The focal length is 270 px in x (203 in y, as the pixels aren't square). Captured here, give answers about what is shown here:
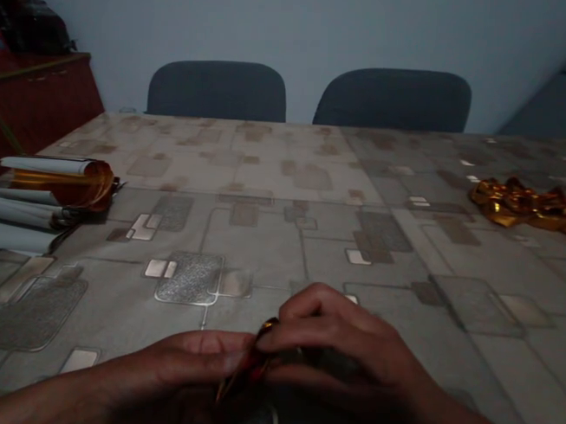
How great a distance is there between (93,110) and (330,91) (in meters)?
1.523

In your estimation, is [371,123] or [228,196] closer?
[228,196]

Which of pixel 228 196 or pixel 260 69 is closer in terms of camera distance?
pixel 228 196

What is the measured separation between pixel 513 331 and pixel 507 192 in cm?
29.3

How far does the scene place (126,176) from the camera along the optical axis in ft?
1.415

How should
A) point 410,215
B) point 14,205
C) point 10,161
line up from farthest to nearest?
point 410,215, point 10,161, point 14,205

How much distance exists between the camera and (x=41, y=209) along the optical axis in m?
0.272

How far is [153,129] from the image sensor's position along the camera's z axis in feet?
1.921

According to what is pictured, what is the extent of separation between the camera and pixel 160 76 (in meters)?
0.654

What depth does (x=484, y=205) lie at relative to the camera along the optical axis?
1.625ft

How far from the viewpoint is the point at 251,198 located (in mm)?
437

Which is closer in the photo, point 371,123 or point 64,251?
point 64,251

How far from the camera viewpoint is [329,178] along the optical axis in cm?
51.7

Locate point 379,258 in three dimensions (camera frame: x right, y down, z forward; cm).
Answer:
(11.5, 7.4, 38.4)

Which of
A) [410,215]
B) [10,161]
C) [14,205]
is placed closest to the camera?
[14,205]

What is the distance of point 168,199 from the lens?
1.329 feet

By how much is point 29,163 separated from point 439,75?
0.931 metres

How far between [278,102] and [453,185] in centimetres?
50.6

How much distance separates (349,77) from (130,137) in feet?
1.910

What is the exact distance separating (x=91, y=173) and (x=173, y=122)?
357 mm

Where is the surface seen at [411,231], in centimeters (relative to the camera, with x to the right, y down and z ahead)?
(17.6, 3.2, 43.6)

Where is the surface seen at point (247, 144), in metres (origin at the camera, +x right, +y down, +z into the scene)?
(-0.077, -0.199, 0.584)

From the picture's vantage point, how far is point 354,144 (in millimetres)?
653
